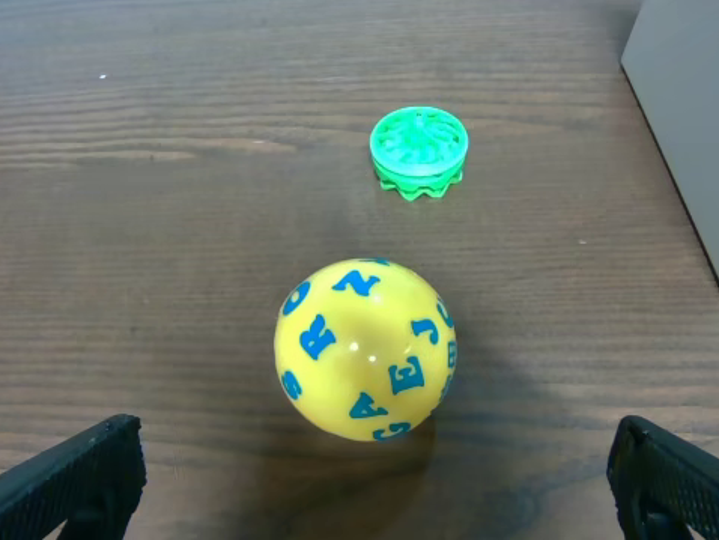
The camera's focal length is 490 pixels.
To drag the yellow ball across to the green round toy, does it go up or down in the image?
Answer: up
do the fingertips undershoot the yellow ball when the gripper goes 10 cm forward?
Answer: no
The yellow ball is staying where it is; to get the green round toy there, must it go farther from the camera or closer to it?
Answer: closer
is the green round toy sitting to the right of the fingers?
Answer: yes
